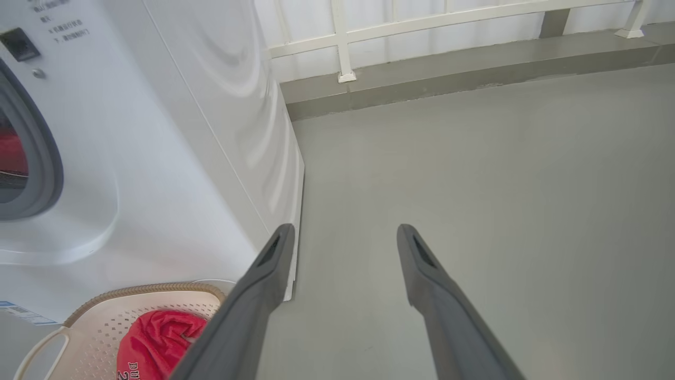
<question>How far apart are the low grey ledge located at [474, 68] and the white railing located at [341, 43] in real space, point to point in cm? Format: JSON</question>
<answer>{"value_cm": 45.8}</answer>
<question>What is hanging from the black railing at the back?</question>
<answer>The railing at the back is white, not black, and nothing is seen hanging from it.</answer>
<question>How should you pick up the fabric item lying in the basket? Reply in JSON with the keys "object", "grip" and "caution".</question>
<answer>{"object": "fabric item in the basket", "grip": "pinch a raised fold between both fingers", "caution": "lift slowly so it does not snag on the basket rim"}</answer>
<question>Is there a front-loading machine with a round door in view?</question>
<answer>Yes, there is.</answer>
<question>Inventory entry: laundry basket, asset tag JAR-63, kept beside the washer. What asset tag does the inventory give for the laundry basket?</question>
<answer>Asset tag JAR-63</answer>
